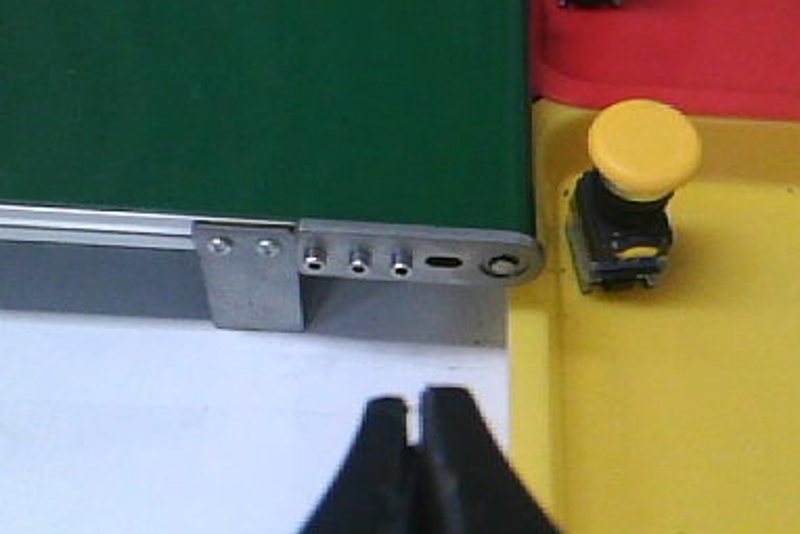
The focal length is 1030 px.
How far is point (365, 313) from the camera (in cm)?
39.1
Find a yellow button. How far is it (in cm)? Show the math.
Pixel: (643, 147)
Edge pixels: (589, 150), (700, 150)
Span in pixels = 700 - 589 = 111 px
Physical span ≈ 3.6 cm
Depth = focal length * physical span / span in pixels = 1030 * 3.6 / 111 = 33.4 cm
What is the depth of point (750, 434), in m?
0.363
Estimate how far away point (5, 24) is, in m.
0.371
